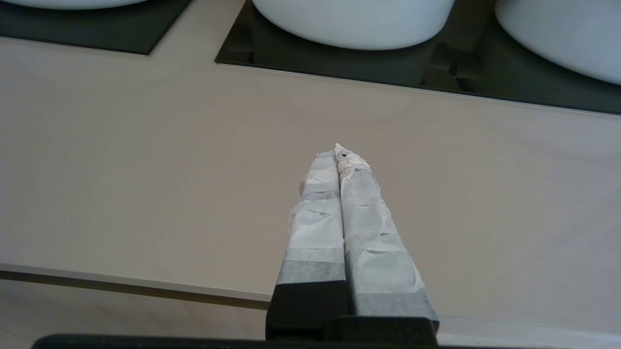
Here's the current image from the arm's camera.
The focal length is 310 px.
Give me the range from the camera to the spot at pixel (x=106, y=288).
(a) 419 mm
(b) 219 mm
b

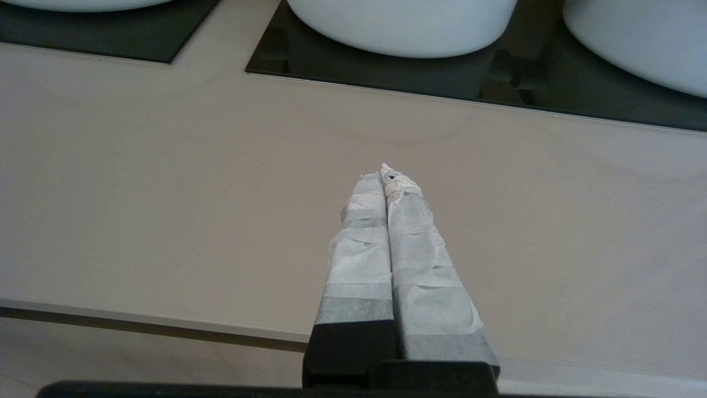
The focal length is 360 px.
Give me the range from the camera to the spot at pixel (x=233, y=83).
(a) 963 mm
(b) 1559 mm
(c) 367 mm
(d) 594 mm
c

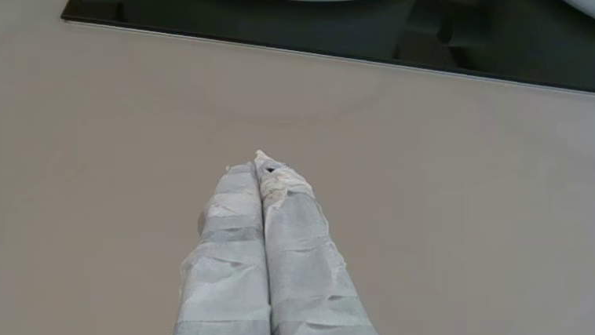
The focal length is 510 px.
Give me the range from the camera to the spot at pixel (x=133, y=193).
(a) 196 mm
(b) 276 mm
b

